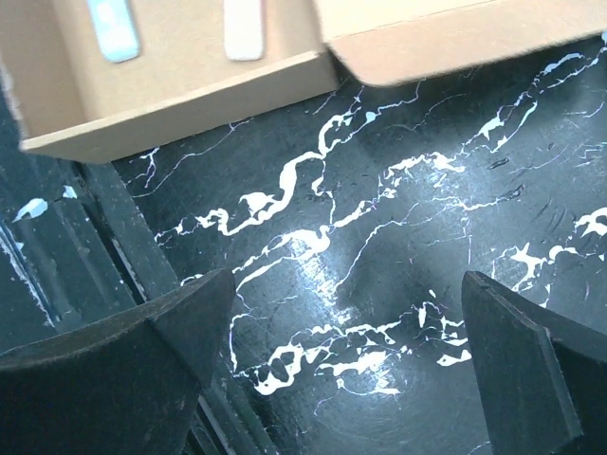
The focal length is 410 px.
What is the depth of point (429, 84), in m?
0.274
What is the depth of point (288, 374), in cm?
28.1
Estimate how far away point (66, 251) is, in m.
0.305
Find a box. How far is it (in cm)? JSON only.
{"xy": [98, 109], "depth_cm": 29.7}
